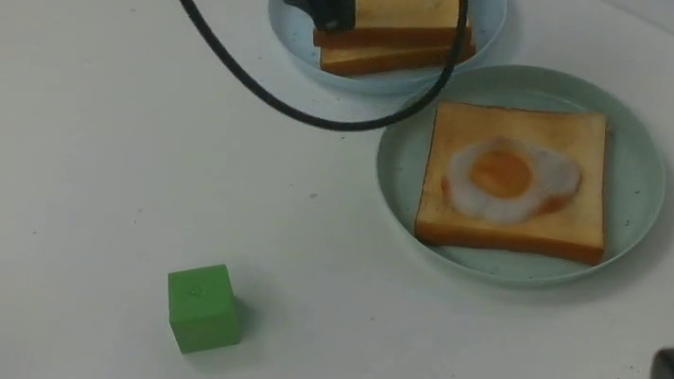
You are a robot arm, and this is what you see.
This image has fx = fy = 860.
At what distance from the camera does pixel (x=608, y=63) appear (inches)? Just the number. 25.3
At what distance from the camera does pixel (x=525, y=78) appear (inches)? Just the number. 24.3
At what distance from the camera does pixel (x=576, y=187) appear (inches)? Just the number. 21.3
